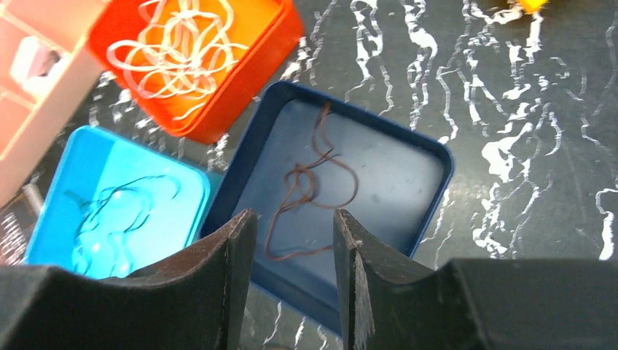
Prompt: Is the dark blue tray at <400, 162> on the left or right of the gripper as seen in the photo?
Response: right

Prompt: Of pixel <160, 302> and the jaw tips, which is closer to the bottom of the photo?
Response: pixel <160, 302>

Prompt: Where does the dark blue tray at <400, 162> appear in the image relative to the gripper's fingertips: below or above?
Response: above

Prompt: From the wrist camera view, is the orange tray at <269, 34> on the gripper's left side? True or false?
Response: true

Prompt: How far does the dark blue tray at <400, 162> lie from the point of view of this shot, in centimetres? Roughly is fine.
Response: 31 cm

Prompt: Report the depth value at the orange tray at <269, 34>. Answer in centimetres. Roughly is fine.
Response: 31 cm

